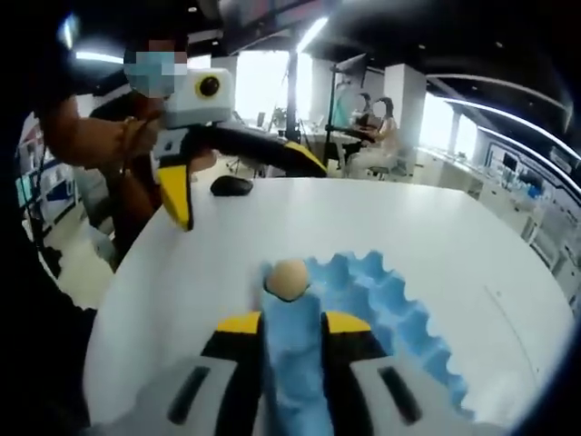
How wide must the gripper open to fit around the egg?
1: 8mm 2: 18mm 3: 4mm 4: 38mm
4
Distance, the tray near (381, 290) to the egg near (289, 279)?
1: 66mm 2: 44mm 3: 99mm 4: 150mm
3
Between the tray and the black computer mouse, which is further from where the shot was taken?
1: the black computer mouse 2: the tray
1
